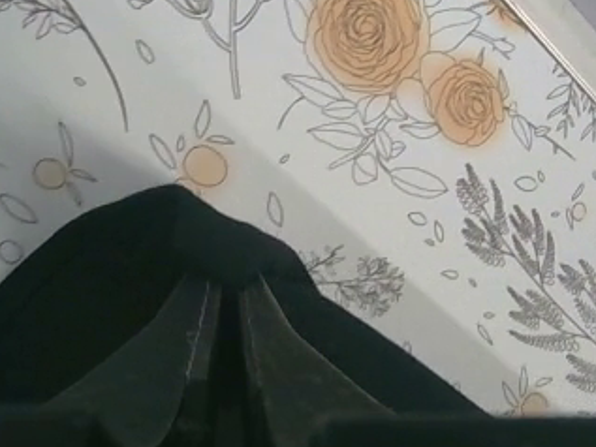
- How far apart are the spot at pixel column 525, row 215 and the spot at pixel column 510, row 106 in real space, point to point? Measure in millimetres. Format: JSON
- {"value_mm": 36}
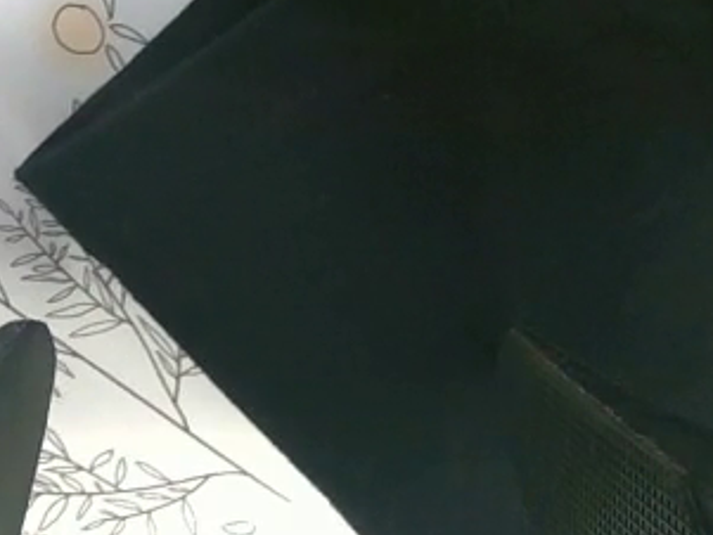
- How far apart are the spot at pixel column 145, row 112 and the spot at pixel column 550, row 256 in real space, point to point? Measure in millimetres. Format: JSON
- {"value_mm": 69}
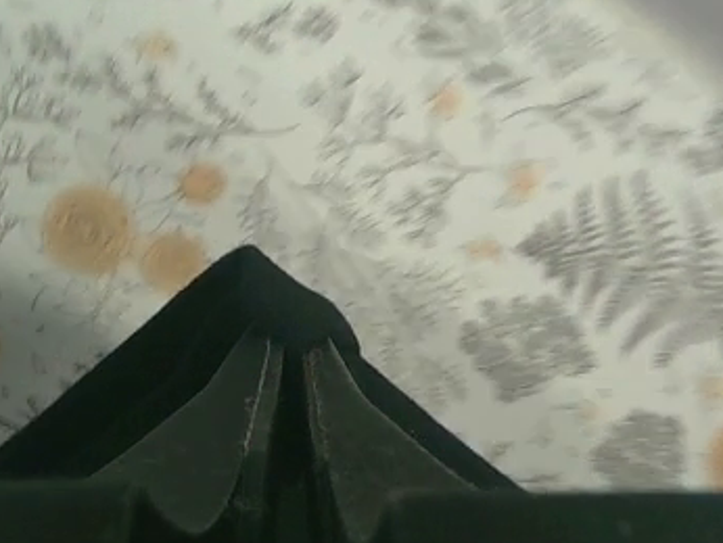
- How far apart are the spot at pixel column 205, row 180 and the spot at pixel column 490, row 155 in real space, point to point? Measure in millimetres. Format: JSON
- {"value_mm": 147}
